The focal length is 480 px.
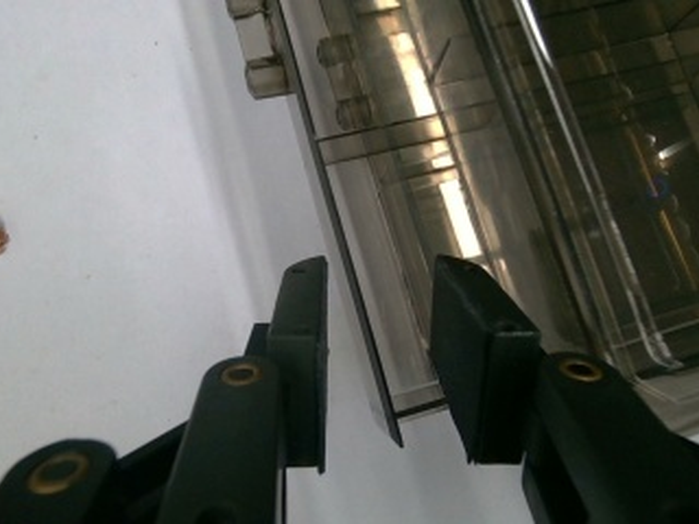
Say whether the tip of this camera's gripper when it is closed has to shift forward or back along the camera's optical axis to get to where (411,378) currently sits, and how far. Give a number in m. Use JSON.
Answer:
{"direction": "forward", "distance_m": 0.059}

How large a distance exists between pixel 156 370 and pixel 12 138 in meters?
0.10

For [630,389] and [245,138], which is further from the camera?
[245,138]

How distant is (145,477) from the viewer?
62 mm

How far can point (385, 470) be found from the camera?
165mm

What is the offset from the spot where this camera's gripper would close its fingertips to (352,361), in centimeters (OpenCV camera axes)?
(-0.5, 2.7, 5.9)

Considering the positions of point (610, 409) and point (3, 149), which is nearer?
point (610, 409)

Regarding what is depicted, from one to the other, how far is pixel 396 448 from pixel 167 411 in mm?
81

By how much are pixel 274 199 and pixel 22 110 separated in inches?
4.03

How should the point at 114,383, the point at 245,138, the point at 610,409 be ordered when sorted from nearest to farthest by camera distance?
the point at 610,409 < the point at 114,383 < the point at 245,138

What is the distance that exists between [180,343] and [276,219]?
0.06 meters

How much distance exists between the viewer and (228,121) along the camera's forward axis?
0.603 feet

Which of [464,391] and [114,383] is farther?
[114,383]

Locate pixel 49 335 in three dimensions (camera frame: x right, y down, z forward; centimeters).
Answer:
(-10.6, 2.6, 16.3)

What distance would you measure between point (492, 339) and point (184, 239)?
13.2cm

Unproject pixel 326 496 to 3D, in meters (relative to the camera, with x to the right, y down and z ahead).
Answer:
(-0.008, 0.081, 0.162)

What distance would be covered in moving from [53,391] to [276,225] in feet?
0.32

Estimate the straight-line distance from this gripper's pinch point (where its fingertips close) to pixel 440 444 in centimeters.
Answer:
8.3

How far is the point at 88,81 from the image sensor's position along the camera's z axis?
18.2 centimetres

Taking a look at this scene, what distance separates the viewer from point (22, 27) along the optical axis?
18.4 cm

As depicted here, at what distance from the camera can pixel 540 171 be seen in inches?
3.22

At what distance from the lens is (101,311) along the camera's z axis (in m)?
0.17

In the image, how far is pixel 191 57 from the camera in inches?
7.38

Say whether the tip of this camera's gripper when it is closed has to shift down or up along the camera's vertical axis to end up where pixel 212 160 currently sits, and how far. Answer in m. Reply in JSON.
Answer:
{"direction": "up", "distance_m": 0.047}

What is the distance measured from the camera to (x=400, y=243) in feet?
0.59

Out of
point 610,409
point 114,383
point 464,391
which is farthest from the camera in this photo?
point 114,383

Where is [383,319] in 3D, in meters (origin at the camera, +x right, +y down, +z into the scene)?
(0.012, 0.021, 0.175)
